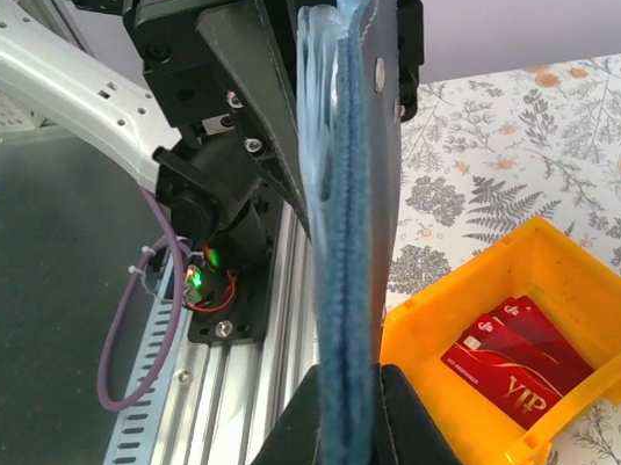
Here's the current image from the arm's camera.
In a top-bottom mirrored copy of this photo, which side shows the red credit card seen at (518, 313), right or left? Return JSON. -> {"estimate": "right"}
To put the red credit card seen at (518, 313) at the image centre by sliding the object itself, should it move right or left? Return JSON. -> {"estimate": "left"}
